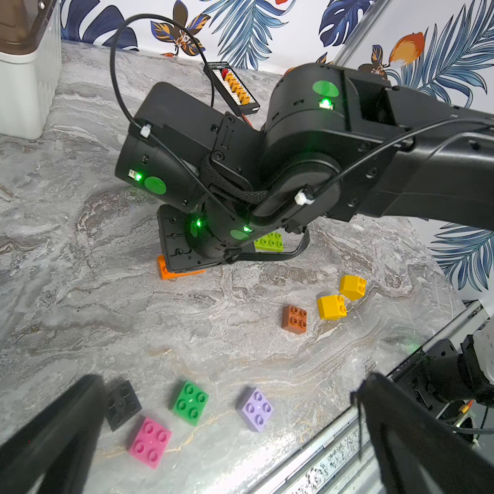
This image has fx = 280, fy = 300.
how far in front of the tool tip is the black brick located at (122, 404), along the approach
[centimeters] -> Around 11.7 cm to go.
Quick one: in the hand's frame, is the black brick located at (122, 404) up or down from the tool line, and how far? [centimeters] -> Move 18.8 cm down.
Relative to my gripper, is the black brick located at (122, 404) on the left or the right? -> Left, I think.
